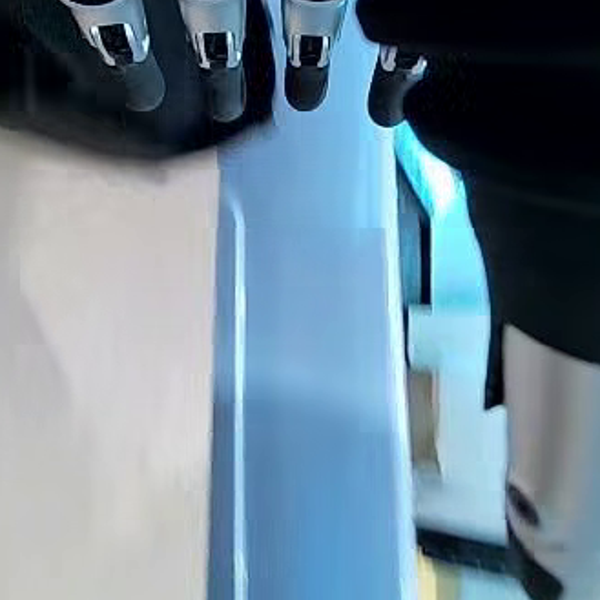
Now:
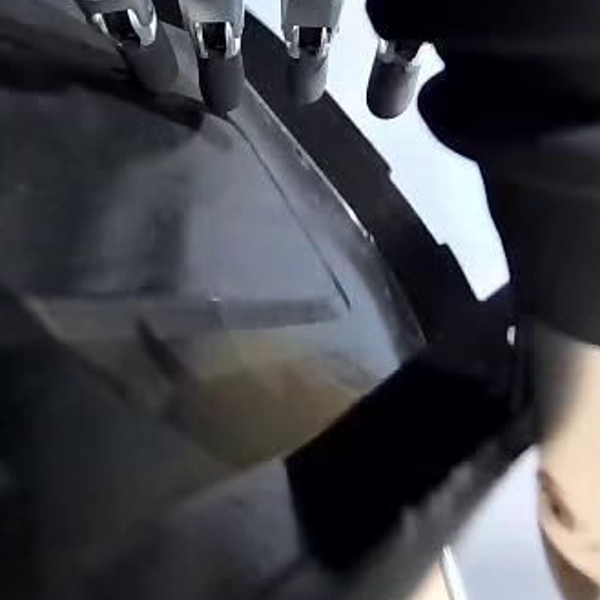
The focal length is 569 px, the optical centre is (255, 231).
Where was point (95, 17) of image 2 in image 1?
on the gripper
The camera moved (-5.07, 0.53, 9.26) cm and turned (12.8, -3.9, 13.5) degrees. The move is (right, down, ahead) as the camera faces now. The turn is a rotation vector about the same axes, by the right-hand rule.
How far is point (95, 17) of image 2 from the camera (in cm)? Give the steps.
In image 1: it moves with the camera, so can't triangulate
Estimated depth ≈ 12.6 cm
